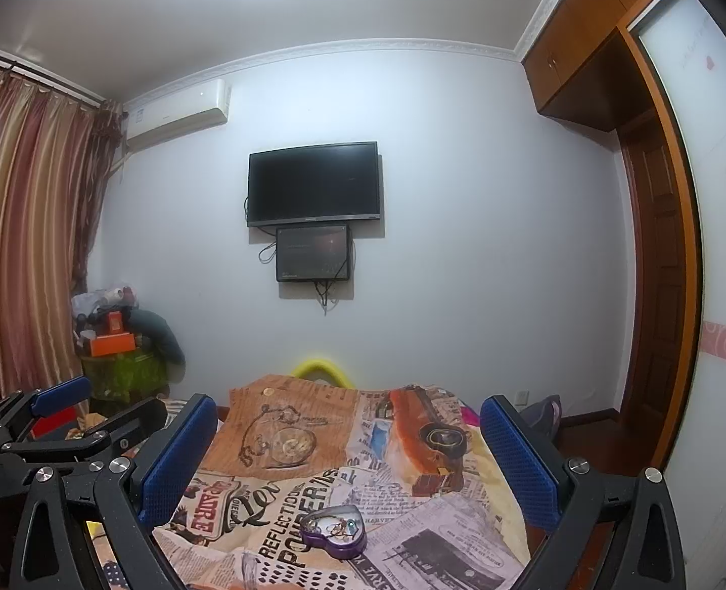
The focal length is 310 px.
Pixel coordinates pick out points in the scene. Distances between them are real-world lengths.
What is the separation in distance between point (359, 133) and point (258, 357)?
1.395 meters

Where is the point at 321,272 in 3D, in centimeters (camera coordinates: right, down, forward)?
(-20.8, -11.3, 157.5)

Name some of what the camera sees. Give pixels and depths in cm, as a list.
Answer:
- tin (335, 526): 37.7 cm

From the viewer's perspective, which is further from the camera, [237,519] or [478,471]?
[478,471]

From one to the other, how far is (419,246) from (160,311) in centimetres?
163.5

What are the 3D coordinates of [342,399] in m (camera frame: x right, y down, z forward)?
(-0.068, 0.348, 1.001)

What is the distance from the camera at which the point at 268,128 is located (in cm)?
162.5

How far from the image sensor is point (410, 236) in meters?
1.611

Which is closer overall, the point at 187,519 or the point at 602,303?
the point at 187,519

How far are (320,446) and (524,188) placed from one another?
5.470ft

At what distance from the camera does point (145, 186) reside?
5.543ft

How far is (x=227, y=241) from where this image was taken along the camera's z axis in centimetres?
167.1

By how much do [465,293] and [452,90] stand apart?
1233mm

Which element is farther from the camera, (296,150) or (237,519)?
(296,150)

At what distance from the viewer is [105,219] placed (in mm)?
1711

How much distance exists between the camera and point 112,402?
126.8 centimetres

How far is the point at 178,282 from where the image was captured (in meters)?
1.695

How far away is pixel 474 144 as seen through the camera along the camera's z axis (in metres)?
1.559
